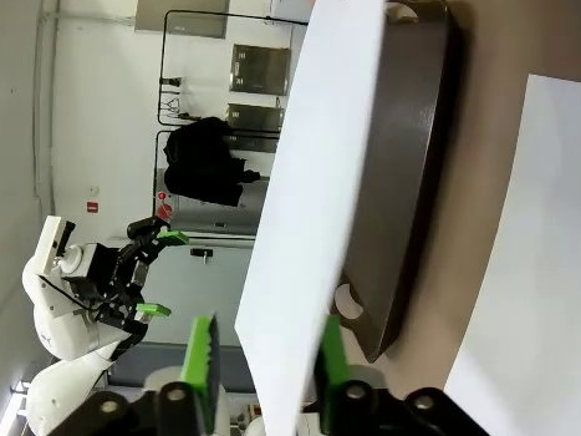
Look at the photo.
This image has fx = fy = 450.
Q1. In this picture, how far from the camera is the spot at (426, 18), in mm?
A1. 420 mm.

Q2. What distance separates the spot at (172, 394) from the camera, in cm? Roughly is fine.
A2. 10 cm.

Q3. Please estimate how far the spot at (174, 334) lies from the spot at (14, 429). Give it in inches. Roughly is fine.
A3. 87 in.

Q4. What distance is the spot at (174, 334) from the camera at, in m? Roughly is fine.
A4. 4.94 m.

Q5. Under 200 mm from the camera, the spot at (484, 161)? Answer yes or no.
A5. No.

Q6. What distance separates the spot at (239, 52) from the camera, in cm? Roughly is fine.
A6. 392 cm.

